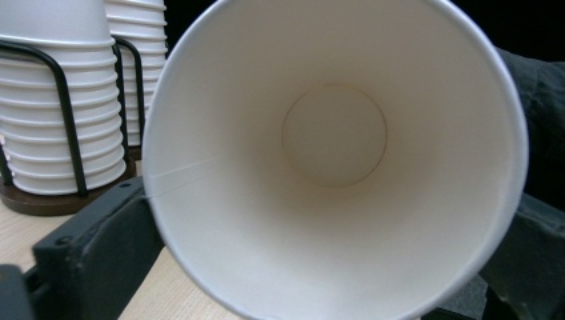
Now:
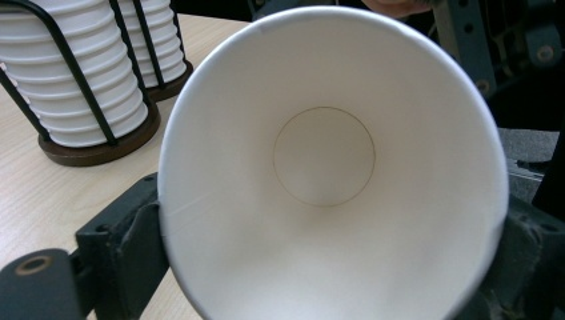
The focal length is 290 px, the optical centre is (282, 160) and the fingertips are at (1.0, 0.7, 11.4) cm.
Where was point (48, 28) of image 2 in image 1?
[55, 77]
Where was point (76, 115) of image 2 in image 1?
[53, 161]
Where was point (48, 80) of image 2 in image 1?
[36, 124]
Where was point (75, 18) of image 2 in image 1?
[81, 74]
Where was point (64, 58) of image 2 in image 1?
[61, 105]
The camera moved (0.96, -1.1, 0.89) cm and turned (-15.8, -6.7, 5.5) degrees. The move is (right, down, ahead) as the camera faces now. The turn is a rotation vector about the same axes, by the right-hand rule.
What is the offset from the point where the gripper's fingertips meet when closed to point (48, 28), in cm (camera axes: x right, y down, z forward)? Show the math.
Match in image 1: (55, 77)
Lens distortion: small
Without the rotation = (55, 77) rotated by (15.8, 6.7, -5.5) degrees = (74, 15)
Disparity in x = 74 - 48 = 26 px
Pixels from centre = 74 - 282 = -208 px
Depth = (focal length * move right - pixels from centre * move ahead) / disparity = (290 * 0.96 - (-208) * 0.89) / 26 = (278.4 - (-185.12)) / 26 = 463.52 / 26 = 17.8 cm
Right of the camera: about -14.5 cm
Down from the camera: about -8.2 cm
From the fingertips = (right, down, depth) - fingertips = (-14.5, -8.2, 17.8) - (1.0, 0.7, 11.4) = (-15.5, -8.9, 6.4) cm
Between the fingers? no
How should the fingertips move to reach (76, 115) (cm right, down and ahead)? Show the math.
Match in image 1: (53, 161)
Lens distortion: small
Without the rotation = (53, 161) rotated by (15.8, 6.7, -5.5) degrees = (96, 102)
Disparity in x = 96 - 76 = 20 px
Pixels from centre = 96 - 282 = -186 px
Depth = (focal length * move right - pixels from centre * move ahead) / disparity = (290 * 0.96 - (-186) * 0.89) / 20 = (278.4 - (-165.54)) / 20 = 443.94 / 20 = 22.2 cm
Right of the camera = (x - centre x) * depth / focal length = (76 - 282) * 22.2 / 290 = -15.8 cm
Down from the camera = (y - centre y) * depth / focal length = (115 - 160) * 22.2 / 290 = -3.4 cm
From the fingertips = (right, down, depth) - fingertips = (-15.8, -3.4, 22.2) - (1.0, 0.7, 11.4) = (-16.8, -4.1, 10.8) cm
Between the fingers? no
